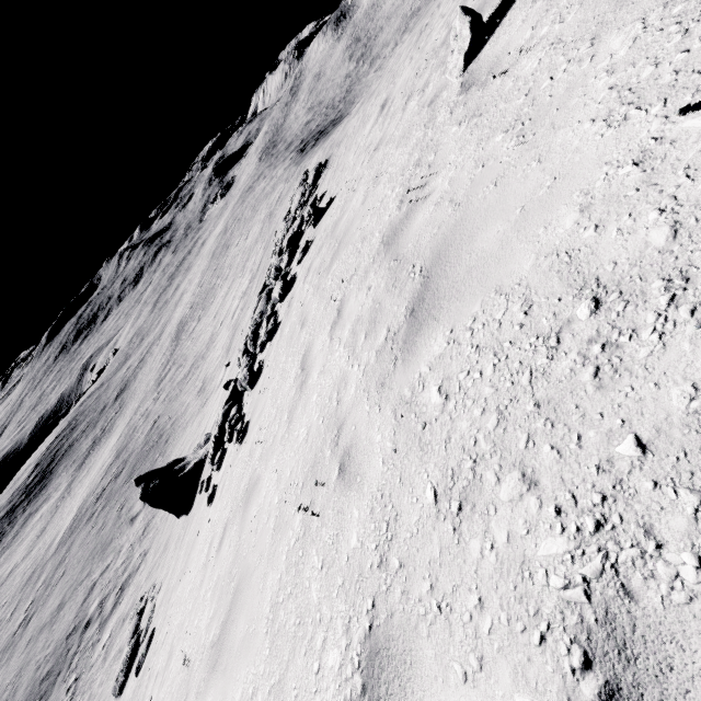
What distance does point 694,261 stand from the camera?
1.23 metres

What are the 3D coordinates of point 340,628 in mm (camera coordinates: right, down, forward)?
(-62, 1643, 2074)

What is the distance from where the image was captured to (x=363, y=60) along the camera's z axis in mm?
67312

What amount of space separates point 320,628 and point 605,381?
7.35 feet

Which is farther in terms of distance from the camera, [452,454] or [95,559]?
[95,559]

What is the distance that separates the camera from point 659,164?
1.53m

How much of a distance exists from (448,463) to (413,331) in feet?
3.90

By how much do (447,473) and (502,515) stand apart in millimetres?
385

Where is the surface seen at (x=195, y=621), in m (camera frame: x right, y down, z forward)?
(-2.46, 4.31, 5.57)

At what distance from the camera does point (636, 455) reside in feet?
3.65

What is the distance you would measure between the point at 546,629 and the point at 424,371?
144 cm

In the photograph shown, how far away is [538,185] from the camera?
2.22m

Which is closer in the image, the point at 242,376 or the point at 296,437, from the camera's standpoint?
the point at 296,437

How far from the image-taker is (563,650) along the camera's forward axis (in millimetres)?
1057

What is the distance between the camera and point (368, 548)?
6.98 feet

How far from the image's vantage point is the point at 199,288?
46875mm

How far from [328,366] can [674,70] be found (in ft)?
11.6

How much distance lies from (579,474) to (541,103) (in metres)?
2.80

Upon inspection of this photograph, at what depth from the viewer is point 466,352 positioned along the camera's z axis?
6.79 ft

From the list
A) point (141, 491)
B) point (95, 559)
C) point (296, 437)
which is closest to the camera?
point (296, 437)

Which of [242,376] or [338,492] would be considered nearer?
[338,492]

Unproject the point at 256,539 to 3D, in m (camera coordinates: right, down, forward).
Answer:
(-1.13, 2.28, 4.22)

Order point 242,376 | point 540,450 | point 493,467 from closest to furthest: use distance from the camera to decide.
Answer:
point 540,450 < point 493,467 < point 242,376
